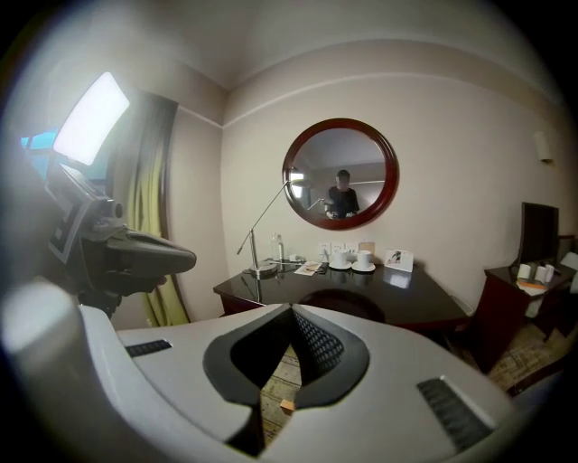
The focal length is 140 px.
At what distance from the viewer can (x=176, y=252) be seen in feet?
0.428

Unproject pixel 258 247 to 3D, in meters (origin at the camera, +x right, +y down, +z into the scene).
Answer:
(-0.264, 0.112, 1.226)

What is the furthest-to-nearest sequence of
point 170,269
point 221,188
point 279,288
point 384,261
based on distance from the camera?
point 221,188, point 384,261, point 279,288, point 170,269

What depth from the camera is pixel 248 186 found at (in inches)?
47.43

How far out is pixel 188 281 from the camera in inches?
40.26

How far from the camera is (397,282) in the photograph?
0.544 metres

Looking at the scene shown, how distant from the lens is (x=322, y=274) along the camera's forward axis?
30.07 inches

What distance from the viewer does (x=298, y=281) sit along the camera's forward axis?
2.325ft

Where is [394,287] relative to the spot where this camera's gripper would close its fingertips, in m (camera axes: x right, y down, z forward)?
(0.499, 0.187, 0.409)

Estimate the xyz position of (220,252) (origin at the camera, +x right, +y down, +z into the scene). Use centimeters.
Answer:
(-71.0, 18.8, 136.2)

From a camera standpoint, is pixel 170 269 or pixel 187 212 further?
pixel 187 212

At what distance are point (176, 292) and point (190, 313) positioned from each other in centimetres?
26.4

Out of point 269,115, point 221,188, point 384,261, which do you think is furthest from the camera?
point 221,188

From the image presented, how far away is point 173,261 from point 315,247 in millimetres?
933

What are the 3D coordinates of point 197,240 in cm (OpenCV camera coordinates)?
(-83.4, 5.4, 112.9)

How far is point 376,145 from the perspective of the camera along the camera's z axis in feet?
2.353

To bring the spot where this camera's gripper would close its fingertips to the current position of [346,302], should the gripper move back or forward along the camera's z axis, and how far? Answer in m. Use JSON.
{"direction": "forward", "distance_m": 0.375}

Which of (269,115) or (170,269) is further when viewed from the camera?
(269,115)

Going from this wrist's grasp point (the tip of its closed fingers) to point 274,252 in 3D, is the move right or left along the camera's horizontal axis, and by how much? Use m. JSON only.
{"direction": "left", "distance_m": 0.108}

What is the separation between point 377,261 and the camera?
0.811 metres

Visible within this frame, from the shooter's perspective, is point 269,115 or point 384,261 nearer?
point 384,261

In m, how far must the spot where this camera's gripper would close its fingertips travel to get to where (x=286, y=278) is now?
0.687

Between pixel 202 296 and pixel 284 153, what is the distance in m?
1.494

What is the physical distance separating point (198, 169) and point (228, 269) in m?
1.088

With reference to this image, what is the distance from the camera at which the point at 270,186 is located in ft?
3.629

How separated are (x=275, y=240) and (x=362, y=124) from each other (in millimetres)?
1092

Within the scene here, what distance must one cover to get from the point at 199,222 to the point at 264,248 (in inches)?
26.10
